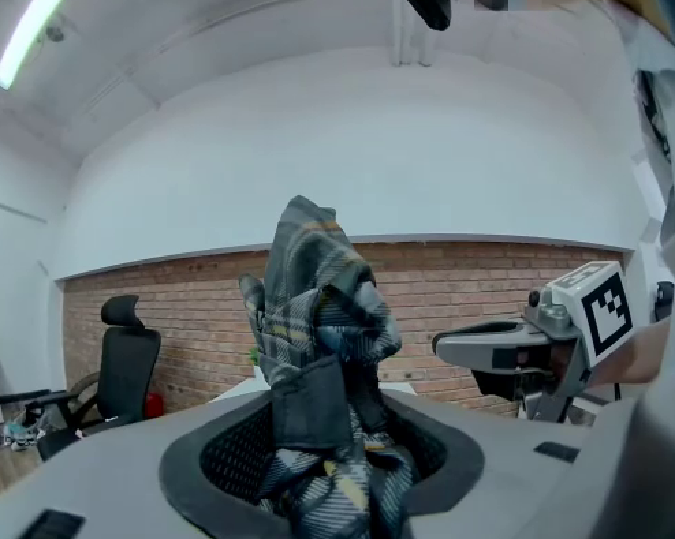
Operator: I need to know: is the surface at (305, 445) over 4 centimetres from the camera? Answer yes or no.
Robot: yes
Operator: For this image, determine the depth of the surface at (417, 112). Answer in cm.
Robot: 102.1 centimetres or so.
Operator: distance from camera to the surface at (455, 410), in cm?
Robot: 7.3 centimetres or so.
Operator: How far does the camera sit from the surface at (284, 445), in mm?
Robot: Roughly 73 millimetres.
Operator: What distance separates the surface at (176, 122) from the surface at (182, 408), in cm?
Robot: About 226.6 centimetres.
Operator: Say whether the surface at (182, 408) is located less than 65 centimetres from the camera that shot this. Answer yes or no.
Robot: no
